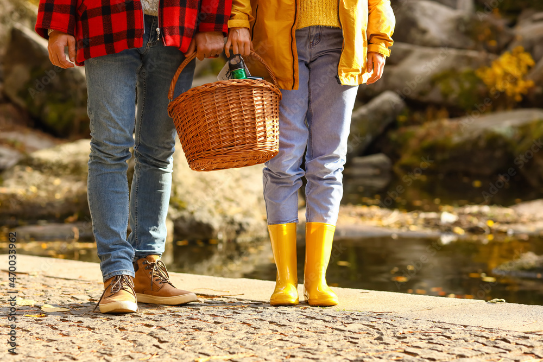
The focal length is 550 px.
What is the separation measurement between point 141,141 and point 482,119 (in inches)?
465

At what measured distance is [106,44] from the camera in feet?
6.68

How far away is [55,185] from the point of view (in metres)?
6.20

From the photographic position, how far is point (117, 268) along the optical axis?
206 cm

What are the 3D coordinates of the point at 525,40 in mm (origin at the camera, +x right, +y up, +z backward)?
(6913, 3815, -14961)

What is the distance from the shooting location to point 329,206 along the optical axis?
7.44ft

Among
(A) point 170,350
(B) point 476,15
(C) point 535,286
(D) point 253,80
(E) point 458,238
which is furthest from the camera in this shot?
(B) point 476,15

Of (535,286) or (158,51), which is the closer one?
(158,51)

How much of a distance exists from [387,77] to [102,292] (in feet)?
45.9

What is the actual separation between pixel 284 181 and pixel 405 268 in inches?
77.5

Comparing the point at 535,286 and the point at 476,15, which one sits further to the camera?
the point at 476,15

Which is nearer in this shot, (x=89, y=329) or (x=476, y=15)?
(x=89, y=329)

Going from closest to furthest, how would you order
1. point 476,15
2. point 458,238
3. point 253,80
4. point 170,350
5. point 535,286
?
point 170,350
point 253,80
point 535,286
point 458,238
point 476,15

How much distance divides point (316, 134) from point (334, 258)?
6.95 ft

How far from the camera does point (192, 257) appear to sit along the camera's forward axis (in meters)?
4.32

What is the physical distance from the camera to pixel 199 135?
1969 mm

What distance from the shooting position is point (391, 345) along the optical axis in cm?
161

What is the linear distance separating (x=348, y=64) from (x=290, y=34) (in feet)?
0.87

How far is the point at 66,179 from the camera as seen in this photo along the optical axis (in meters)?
6.27

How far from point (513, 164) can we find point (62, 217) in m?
8.89

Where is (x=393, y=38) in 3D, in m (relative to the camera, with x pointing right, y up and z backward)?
(3.75, 4.37, -16.83)

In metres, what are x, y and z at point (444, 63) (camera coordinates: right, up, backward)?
(4.61, 3.14, -14.63)

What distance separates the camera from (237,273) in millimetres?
3723
